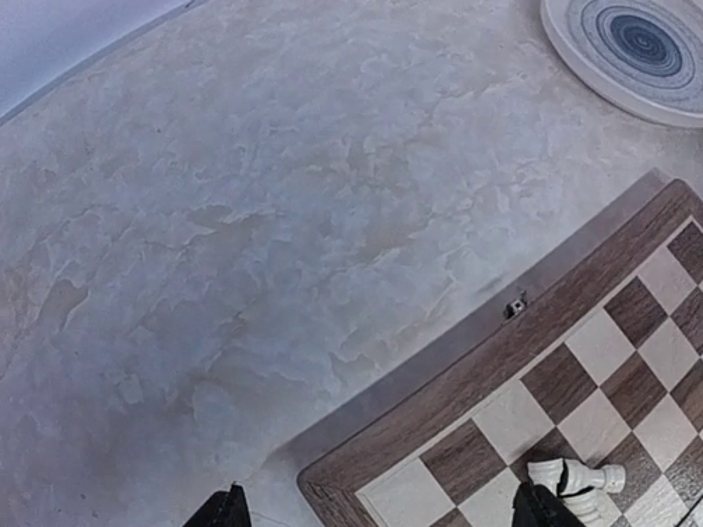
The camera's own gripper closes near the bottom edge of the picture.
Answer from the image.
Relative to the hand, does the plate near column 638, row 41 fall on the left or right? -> right
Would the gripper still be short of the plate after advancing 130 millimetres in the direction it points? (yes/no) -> Yes
